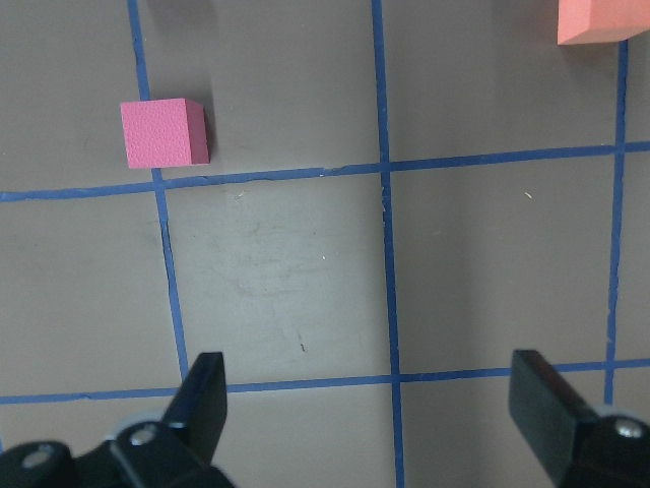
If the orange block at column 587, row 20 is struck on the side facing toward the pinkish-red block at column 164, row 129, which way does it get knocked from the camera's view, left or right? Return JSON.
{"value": "right"}
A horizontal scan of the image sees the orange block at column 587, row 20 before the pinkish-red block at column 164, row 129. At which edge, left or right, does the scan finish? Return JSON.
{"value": "left"}
